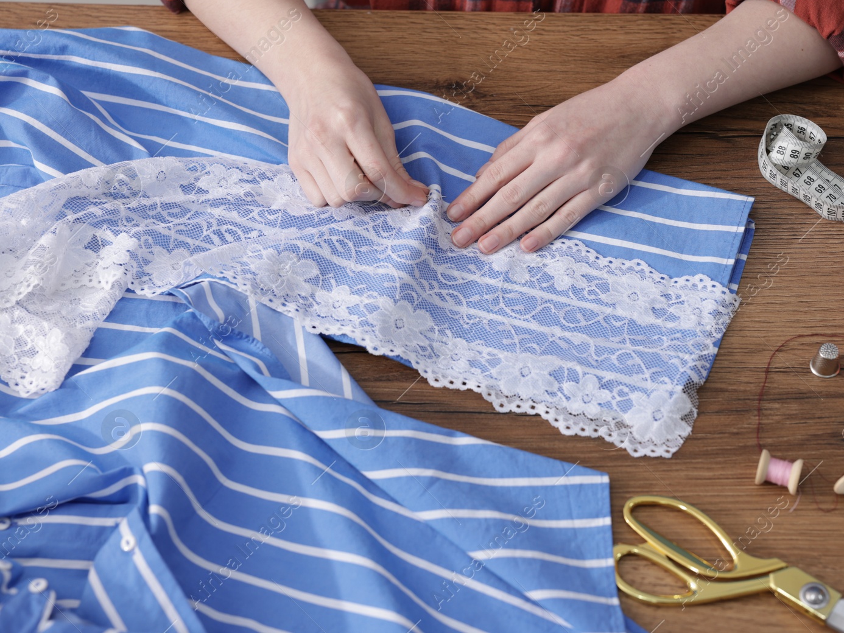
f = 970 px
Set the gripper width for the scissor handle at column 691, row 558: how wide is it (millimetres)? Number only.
41
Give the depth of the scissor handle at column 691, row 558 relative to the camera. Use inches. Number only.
23.1
